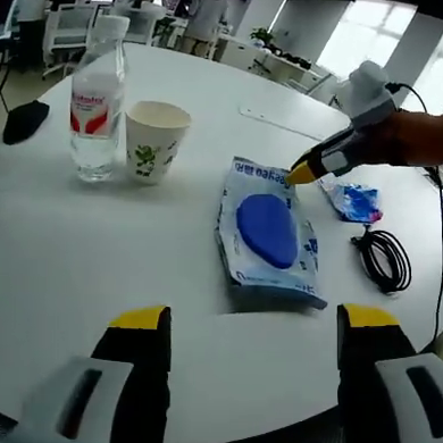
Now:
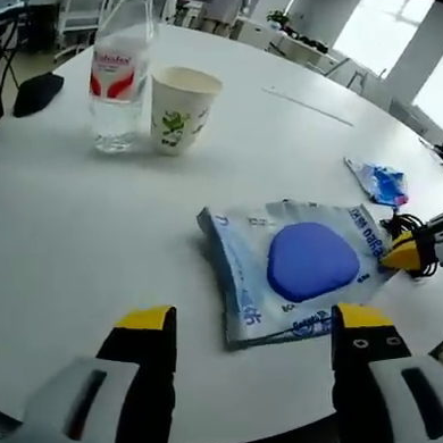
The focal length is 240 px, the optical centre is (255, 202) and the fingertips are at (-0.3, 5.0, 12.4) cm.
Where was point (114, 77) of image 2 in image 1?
[90, 115]
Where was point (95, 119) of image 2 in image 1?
[77, 152]
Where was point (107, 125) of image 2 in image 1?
[87, 157]
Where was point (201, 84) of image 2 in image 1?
[170, 119]
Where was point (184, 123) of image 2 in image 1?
[155, 155]
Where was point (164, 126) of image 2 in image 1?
[137, 158]
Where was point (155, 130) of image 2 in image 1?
[129, 161]
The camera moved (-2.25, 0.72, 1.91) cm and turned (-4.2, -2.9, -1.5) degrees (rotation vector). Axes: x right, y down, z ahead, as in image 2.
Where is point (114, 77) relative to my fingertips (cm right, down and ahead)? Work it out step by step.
Same point in image 1: (90, 115)
Lens distortion: too large to triangulate
Depth by eye ~ 15.3 cm
Right of the camera ~ -11.6 cm
Down from the camera ~ -10.3 cm
Offset = (right, down, depth) - fingertips = (-11.6, -10.3, 15.3) - (-0.3, 5.0, 12.4) = (-11.3, -15.3, 2.9) cm
Between the fingers? no
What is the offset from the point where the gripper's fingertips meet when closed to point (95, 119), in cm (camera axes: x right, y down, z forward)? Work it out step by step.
Same point in image 1: (77, 152)
Lens distortion: too large to triangulate
Depth by eye ~ 18.3 cm
Right of the camera ~ -15.3 cm
Down from the camera ~ -8.0 cm
Offset = (right, down, depth) - fingertips = (-15.3, -8.0, 18.3) - (-0.3, 5.0, 12.4) = (-15.0, -13.0, 5.9) cm
Between the fingers? no
